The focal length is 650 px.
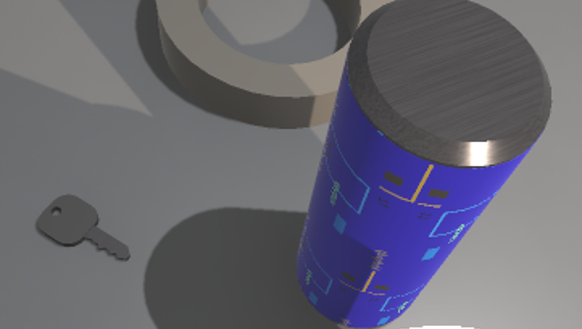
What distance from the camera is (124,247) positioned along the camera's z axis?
0.266m

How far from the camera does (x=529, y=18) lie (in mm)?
361

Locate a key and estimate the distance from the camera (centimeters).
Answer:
(78, 226), 26.9 centimeters

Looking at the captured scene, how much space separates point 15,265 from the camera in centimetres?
26.2

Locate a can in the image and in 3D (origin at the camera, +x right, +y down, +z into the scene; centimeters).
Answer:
(415, 150), at (2.9, -0.3, 14.9)

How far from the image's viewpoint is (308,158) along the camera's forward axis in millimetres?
299

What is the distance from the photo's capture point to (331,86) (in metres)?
0.292

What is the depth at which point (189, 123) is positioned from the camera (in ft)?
0.995
